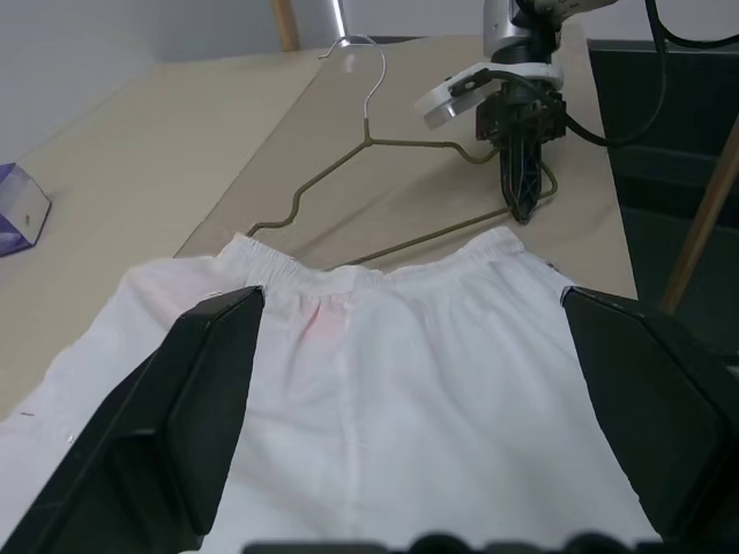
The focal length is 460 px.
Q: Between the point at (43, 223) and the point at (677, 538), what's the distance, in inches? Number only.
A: 23.3
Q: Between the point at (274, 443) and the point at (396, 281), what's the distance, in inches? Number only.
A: 5.2
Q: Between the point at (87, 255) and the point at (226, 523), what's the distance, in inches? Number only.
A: 13.4
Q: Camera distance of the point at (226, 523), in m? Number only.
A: 0.220
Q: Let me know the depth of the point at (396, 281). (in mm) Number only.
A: 316
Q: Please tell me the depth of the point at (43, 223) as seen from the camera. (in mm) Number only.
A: 495
